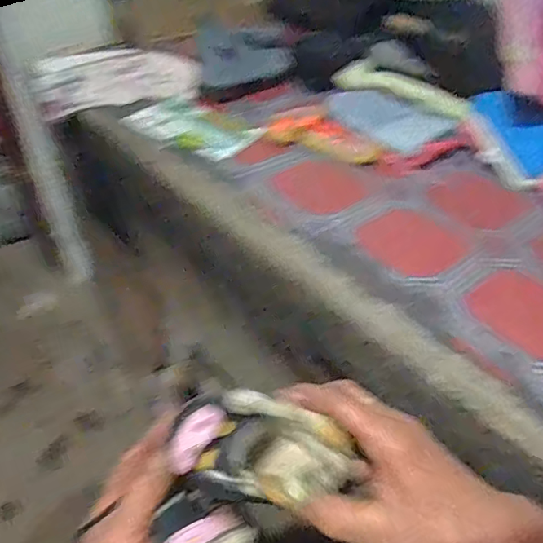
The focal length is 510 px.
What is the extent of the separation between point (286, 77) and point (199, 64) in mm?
172

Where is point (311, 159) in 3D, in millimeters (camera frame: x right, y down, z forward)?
(62, -176, 797)

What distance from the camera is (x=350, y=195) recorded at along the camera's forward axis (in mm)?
749

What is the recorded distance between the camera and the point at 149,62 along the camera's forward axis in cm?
99.5

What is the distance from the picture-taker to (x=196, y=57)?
99.6 centimetres

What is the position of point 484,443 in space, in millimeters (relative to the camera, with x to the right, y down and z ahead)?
(204, 164, 485)

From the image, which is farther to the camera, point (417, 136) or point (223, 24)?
point (223, 24)

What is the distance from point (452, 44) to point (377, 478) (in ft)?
2.701

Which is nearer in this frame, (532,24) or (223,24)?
(532,24)

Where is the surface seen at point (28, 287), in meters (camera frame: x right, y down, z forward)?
(-0.700, 0.046, 1.457)

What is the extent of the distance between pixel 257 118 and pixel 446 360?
56.9 cm

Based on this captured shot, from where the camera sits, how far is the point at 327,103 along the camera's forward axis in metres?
0.917

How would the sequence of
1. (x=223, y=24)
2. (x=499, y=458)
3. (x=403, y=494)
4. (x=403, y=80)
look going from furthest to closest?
1. (x=223, y=24)
2. (x=403, y=80)
3. (x=499, y=458)
4. (x=403, y=494)

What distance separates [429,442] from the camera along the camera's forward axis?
0.302 meters

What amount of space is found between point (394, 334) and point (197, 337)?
1.836 feet

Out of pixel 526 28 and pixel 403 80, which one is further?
pixel 403 80

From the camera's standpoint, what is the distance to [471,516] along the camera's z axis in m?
0.274

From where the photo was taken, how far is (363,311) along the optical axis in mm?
576

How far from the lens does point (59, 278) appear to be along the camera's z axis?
1477 millimetres

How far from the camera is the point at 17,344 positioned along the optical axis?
1.129 metres

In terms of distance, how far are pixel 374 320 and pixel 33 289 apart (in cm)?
119.5

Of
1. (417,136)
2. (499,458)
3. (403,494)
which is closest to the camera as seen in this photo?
(403,494)

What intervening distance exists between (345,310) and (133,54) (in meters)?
0.726
